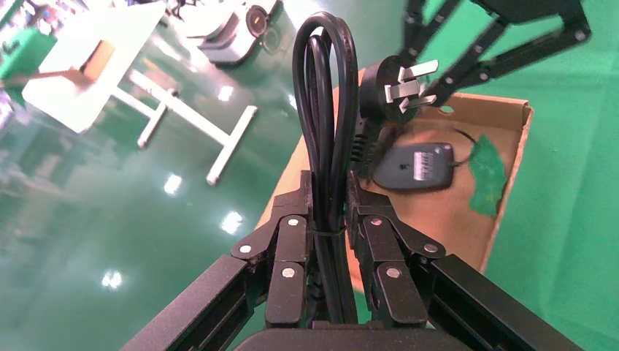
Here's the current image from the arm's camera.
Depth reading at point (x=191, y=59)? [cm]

230

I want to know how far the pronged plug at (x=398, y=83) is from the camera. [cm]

31

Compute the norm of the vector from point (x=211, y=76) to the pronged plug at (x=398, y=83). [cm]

198

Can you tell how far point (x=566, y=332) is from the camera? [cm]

28

